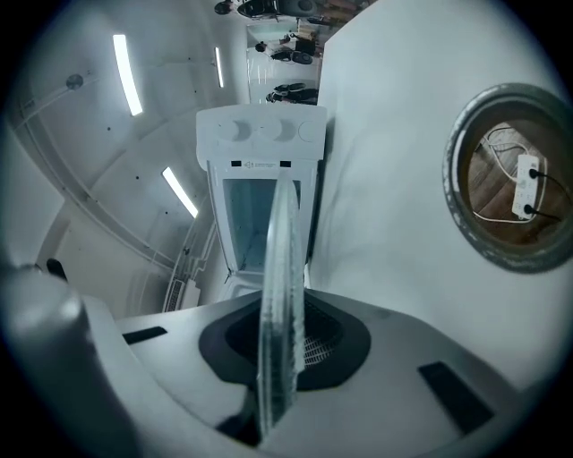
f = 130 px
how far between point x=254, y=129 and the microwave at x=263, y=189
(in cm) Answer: Approx. 32.9 cm.
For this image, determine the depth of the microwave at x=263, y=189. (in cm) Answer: Approx. 52.0 cm.
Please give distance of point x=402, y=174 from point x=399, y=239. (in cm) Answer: Approx. 4.2 cm.
